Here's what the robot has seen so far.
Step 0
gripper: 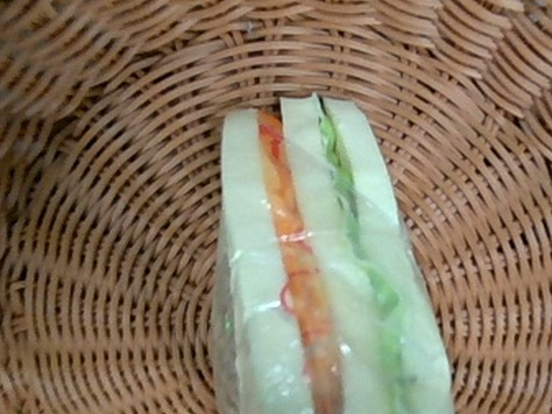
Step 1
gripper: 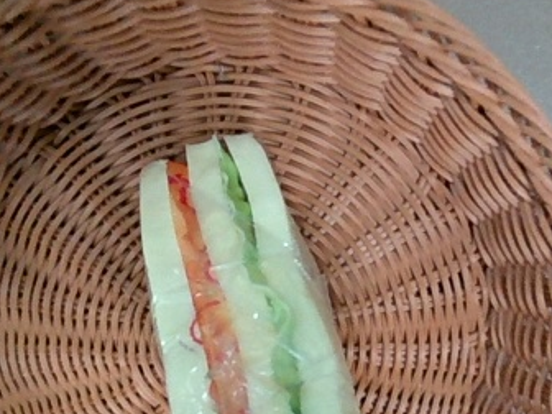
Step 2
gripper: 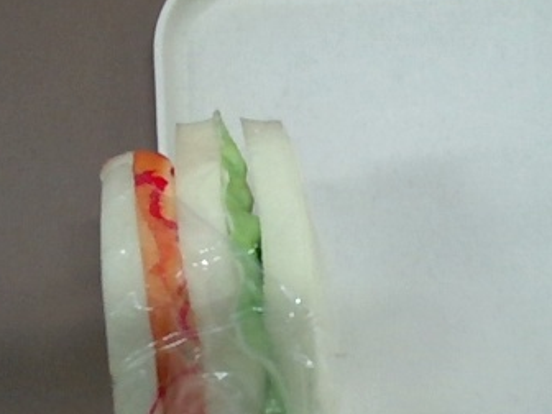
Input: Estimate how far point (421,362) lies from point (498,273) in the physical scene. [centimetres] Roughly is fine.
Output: Approximately 5 centimetres.
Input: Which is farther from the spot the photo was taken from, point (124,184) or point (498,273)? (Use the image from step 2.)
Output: Point (498,273).
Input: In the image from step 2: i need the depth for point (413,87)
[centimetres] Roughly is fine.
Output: Approximately 25 centimetres.
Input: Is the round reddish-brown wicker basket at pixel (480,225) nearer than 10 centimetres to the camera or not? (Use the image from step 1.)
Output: No.
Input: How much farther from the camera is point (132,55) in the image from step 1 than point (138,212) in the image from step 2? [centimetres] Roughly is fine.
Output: 11 centimetres.
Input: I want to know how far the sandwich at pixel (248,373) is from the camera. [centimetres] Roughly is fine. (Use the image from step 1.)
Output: Approximately 19 centimetres.
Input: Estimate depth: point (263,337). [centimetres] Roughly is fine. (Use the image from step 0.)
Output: Approximately 15 centimetres.
